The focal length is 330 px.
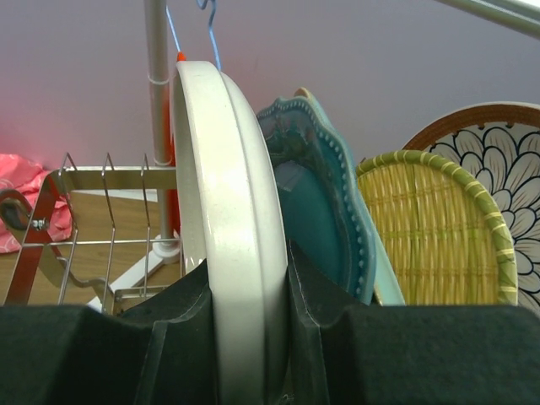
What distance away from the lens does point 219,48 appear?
505 millimetres

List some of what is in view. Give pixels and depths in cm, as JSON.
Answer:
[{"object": "teal scalloped plate", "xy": [316, 194], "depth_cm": 15.7}, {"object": "petal-patterned plate", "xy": [506, 169], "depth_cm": 23.1}, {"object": "grey-swirl plate", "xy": [229, 212], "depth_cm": 9.2}, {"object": "woven-yellow plate", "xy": [439, 229], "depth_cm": 21.8}]

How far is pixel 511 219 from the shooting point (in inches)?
8.88

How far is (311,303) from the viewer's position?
0.257 ft

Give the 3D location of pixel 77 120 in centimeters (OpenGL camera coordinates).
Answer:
(-36.1, 15.5, -60.6)

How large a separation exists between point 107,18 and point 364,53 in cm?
38.4

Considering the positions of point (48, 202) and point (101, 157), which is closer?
point (48, 202)

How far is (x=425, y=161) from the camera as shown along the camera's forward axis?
226 millimetres

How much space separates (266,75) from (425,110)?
29.2 centimetres

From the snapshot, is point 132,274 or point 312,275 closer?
point 312,275

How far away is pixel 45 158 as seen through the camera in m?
0.68

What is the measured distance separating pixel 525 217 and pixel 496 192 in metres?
0.03

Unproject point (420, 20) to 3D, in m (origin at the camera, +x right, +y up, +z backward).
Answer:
(0.215, 0.266, -0.474)

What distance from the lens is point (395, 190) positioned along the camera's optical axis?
25.0cm

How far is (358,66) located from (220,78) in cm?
47.3

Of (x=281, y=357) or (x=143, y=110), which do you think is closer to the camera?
(x=281, y=357)

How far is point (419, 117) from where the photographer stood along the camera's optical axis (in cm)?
60.1

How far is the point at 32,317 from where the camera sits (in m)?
0.03
